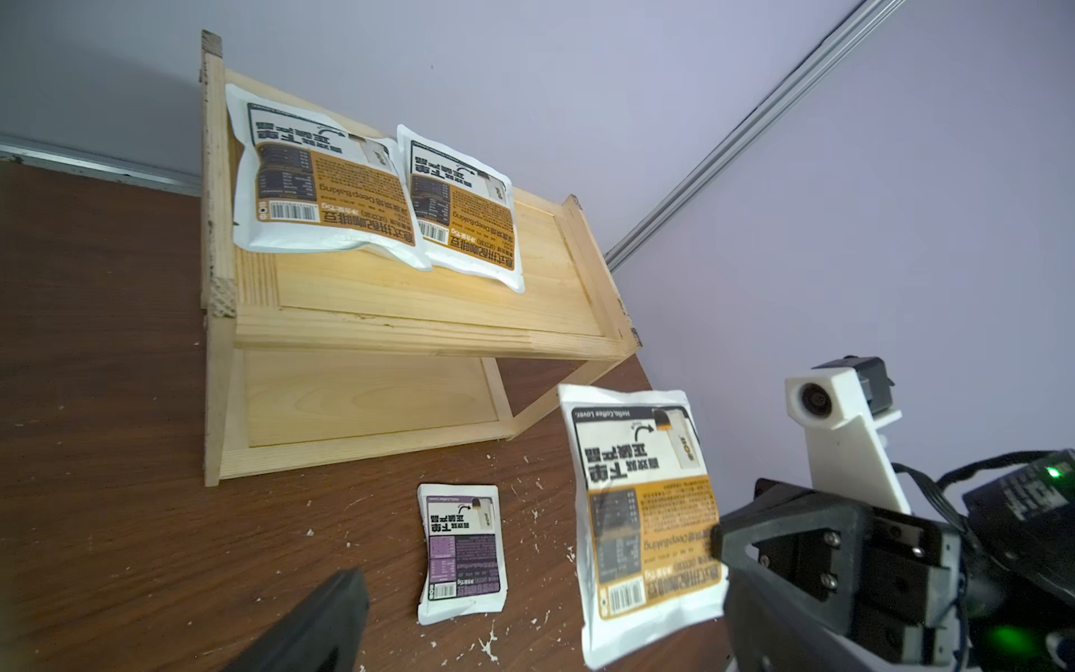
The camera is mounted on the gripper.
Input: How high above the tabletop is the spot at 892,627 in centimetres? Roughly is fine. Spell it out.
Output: thirty-two centimetres
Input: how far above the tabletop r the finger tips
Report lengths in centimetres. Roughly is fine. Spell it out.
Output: thirty-one centimetres
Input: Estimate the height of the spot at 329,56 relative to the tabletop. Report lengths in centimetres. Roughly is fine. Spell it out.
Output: seventeen centimetres
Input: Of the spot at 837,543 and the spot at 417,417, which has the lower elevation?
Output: the spot at 417,417
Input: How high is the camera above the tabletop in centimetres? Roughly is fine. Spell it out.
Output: forty centimetres
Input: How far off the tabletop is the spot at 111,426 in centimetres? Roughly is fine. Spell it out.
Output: zero centimetres
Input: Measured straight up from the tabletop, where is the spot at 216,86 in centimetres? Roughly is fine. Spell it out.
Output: twenty-three centimetres
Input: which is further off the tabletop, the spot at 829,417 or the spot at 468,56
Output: the spot at 829,417
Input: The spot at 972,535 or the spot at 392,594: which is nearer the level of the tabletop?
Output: the spot at 392,594
